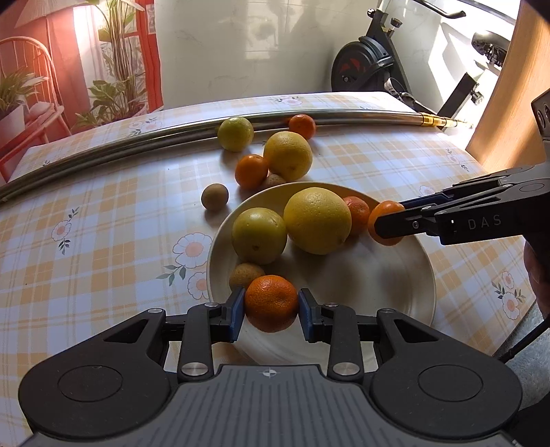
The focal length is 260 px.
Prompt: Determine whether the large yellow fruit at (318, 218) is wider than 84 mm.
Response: no

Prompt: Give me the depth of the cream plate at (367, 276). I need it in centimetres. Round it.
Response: 22 cm

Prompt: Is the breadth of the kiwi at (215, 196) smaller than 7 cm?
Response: yes

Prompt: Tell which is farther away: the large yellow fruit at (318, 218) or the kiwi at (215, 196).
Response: the kiwi

